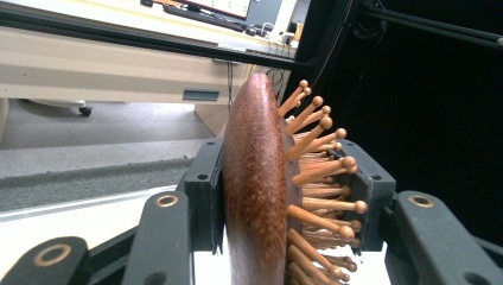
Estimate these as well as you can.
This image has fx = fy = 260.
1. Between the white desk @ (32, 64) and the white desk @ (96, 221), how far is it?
99.7 centimetres.
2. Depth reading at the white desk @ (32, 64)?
98.3 centimetres.
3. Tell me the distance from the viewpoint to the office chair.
160.2 centimetres.
